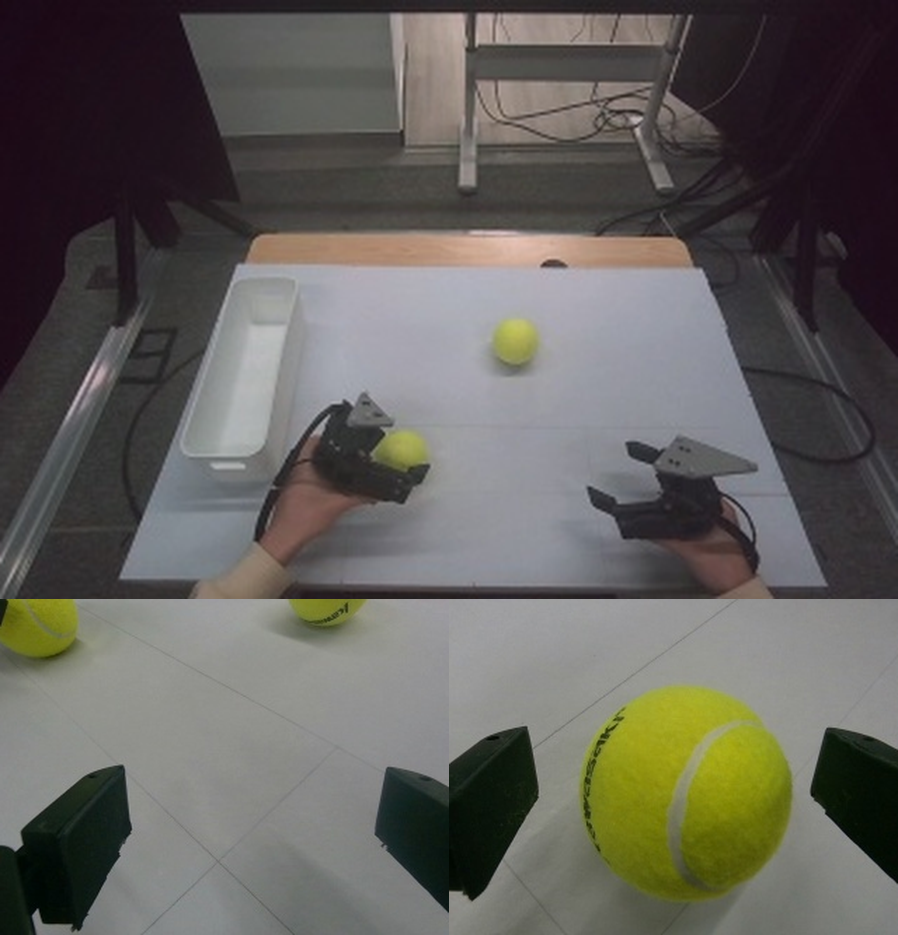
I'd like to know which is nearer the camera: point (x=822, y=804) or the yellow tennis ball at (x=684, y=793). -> yellow tennis ball at (x=684, y=793)
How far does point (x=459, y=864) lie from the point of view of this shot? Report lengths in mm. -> 59
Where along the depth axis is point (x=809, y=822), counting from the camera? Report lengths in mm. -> 142
